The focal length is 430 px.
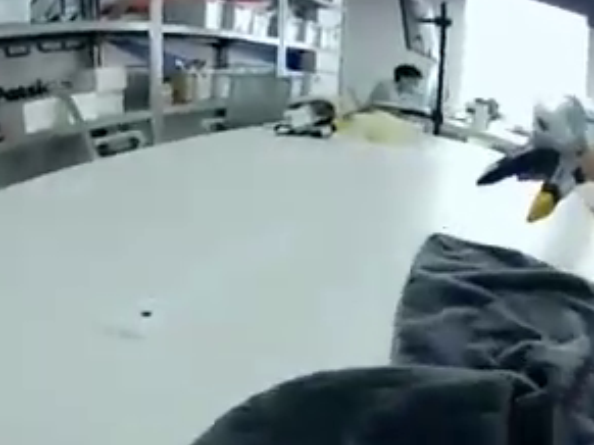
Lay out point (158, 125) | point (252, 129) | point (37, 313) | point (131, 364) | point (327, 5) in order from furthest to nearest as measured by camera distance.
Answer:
point (327, 5)
point (158, 125)
point (252, 129)
point (37, 313)
point (131, 364)

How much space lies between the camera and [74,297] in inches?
15.26

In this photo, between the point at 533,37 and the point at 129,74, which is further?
the point at 533,37

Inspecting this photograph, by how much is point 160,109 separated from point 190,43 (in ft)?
3.750

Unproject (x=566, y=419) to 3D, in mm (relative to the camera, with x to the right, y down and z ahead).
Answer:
(213, 131, 254)

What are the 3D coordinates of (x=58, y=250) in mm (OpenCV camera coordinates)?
(-303, 23, 488)

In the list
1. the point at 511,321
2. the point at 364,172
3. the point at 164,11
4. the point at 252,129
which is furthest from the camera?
the point at 164,11

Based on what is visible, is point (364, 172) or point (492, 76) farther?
point (492, 76)

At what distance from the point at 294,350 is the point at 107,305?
0.615 feet

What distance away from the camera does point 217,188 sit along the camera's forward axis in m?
0.762

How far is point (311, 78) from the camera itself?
4.965m

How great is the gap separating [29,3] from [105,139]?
0.906 m

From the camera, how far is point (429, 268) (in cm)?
50.3

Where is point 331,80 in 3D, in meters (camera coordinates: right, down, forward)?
(0.489, -1.889, 5.455)

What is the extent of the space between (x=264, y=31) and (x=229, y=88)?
901 mm

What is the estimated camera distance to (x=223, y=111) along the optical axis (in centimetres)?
338.7

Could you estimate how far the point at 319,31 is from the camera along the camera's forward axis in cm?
492.9

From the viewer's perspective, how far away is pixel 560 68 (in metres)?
4.866

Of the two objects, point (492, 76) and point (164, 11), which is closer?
point (164, 11)

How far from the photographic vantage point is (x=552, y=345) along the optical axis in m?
0.319

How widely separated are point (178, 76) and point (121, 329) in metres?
2.923

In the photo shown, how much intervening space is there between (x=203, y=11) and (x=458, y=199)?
280.5 centimetres

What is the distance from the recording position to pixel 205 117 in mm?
3203
